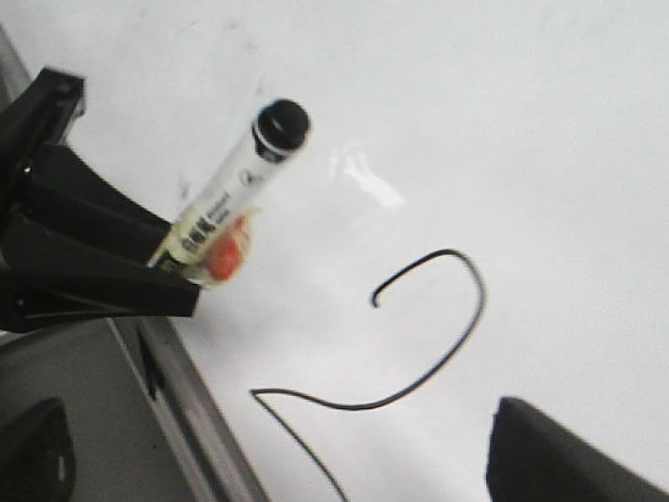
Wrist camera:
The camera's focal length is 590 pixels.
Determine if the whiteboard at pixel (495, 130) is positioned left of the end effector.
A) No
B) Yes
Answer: A)
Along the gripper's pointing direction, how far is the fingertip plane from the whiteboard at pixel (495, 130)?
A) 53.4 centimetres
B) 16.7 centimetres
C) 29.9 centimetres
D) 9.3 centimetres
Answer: B)
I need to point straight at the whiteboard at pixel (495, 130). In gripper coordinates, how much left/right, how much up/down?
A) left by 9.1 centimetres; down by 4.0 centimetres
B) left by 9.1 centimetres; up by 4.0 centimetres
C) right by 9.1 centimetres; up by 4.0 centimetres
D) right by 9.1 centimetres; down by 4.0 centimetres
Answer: C)
